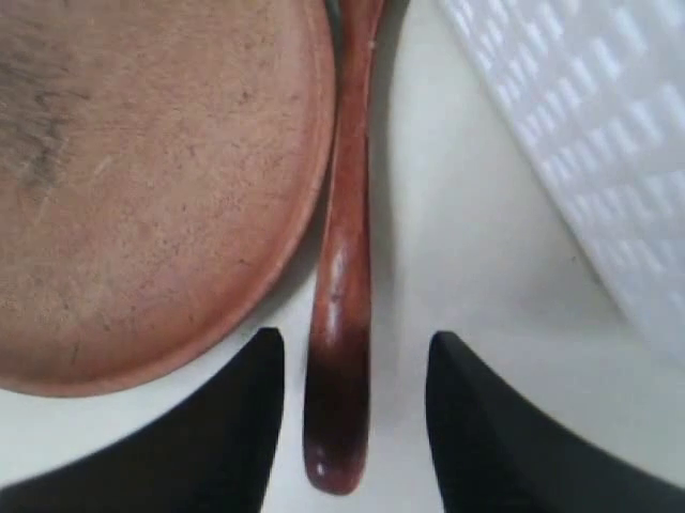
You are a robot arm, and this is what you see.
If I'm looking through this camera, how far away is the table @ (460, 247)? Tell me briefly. Around 13.9 cm.
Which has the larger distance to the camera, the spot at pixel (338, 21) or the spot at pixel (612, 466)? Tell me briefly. the spot at pixel (338, 21)
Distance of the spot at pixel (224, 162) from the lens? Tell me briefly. Somewhere near 13.5 cm.
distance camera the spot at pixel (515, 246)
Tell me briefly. Approximately 13.6 cm.
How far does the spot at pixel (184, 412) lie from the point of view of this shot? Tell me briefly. The depth is 8.0 cm.
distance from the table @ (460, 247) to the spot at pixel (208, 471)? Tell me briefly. roughly 9.3 cm
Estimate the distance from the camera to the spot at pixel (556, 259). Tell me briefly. 13.5 cm, roughly.
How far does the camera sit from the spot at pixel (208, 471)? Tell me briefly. Close to 6.2 cm.
